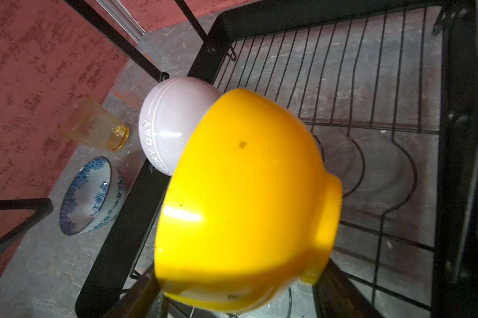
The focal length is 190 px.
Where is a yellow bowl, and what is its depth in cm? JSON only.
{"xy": [250, 217], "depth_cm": 6.1}
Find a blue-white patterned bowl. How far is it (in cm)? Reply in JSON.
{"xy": [93, 198], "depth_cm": 34.8}
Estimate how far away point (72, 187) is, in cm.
33.1
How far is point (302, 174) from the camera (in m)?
0.069
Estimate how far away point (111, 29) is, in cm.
17.9
